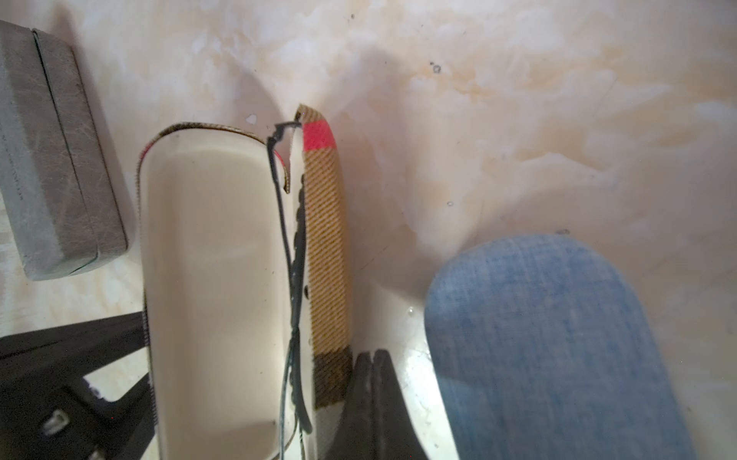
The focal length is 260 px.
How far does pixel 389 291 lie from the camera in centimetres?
12.5

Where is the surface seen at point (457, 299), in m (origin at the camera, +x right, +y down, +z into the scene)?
(0.028, 0.021, 0.082)

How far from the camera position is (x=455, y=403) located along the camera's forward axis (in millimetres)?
80

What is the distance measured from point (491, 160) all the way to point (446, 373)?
7.7cm

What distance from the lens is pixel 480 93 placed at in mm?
105

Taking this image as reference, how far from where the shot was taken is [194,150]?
0.114 metres

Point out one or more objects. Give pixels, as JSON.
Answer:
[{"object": "blue case", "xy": [549, 350]}, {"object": "grey case", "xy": [52, 159]}]

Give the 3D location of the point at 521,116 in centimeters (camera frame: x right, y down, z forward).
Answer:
(5.9, -4.0, 10.0)

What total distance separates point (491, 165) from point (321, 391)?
3.91 inches

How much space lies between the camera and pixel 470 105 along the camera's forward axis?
0.350 feet

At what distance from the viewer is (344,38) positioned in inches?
4.89

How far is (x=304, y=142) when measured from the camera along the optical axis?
9.1 cm

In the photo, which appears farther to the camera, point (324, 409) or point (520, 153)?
point (520, 153)

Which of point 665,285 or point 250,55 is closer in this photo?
point 665,285

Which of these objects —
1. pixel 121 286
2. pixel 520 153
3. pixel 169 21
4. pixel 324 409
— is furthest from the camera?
pixel 121 286

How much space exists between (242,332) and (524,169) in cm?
15.0

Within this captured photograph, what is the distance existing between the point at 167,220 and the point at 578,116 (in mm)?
169

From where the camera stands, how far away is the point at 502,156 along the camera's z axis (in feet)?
0.340
